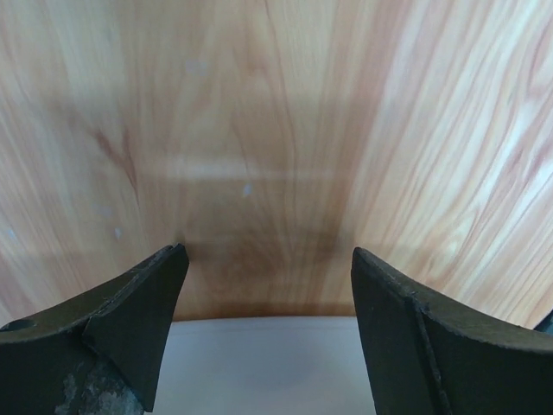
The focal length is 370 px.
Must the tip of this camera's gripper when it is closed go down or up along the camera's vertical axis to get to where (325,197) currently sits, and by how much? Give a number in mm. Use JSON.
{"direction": "up", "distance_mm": 22}

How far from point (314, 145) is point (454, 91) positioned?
44 mm

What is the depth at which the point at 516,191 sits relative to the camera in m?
0.140

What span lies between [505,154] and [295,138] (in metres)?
0.073

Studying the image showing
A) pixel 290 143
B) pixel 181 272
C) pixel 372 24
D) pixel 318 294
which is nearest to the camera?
pixel 372 24

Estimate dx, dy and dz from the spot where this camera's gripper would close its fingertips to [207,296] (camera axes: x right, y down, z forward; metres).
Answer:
(-0.027, 0.023, 0.023)

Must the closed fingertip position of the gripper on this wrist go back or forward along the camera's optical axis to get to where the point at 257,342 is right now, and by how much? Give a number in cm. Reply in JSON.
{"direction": "forward", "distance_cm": 2.5}

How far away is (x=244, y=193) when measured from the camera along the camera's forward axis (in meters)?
0.133

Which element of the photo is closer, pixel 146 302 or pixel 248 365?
pixel 146 302

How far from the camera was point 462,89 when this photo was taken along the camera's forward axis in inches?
4.43

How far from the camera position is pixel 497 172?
134 mm

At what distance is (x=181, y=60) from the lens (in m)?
0.102

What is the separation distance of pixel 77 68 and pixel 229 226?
72 millimetres

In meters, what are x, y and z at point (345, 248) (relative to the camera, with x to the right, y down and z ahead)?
(0.028, 0.017, 0.156)

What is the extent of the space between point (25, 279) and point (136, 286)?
0.306ft

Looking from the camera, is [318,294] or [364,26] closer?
[364,26]

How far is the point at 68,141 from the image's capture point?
115mm

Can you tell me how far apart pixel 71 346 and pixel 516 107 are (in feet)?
0.444

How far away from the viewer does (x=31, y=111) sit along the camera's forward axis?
0.356ft

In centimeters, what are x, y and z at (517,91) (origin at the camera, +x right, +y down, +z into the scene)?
(7.3, -3.5, 11.4)

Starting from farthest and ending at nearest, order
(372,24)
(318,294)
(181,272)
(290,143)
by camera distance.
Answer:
1. (318,294)
2. (181,272)
3. (290,143)
4. (372,24)

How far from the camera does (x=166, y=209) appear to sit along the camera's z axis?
5.38 inches

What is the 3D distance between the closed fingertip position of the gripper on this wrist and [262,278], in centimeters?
2.1

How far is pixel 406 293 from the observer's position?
0.320 feet

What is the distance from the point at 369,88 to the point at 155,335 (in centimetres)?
9.9

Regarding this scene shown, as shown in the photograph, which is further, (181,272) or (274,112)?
(181,272)

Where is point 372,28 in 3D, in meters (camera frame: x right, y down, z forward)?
(0.025, -0.047, 0.100)
